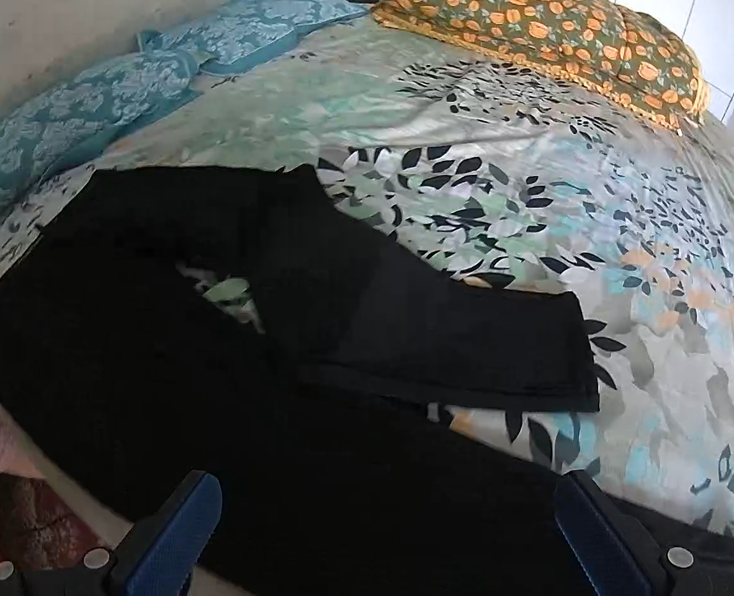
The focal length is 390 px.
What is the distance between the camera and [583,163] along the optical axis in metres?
0.513

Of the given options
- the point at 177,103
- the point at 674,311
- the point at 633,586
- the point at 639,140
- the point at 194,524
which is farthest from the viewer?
the point at 177,103

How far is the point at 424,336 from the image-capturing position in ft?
0.931

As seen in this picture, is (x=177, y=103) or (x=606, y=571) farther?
(x=177, y=103)

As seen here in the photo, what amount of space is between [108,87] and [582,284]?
93.6 centimetres

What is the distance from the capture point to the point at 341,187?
0.463 metres

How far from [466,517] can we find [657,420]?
0.195 metres

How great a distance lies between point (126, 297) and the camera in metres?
0.324

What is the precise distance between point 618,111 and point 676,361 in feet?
2.338

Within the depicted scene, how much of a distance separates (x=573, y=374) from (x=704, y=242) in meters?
0.391

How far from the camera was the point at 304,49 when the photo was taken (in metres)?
0.886

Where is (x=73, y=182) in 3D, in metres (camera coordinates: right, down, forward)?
(-0.511, -0.226, 0.527)

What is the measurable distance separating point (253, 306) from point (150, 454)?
0.150 m

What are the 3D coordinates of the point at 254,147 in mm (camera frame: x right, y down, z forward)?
(-165, -225, 535)

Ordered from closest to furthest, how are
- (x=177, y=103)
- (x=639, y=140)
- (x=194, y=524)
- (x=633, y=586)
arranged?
(x=633, y=586), (x=194, y=524), (x=639, y=140), (x=177, y=103)

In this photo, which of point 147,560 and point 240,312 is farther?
point 240,312

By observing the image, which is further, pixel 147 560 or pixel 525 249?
pixel 525 249

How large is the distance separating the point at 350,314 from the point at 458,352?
0.083 meters

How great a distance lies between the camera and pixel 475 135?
548 mm

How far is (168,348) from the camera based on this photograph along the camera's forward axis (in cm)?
28.8

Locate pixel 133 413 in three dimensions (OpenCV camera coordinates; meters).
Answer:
(-0.178, 0.080, 0.250)

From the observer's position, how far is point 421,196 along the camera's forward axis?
44.9 centimetres

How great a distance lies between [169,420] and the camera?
248mm
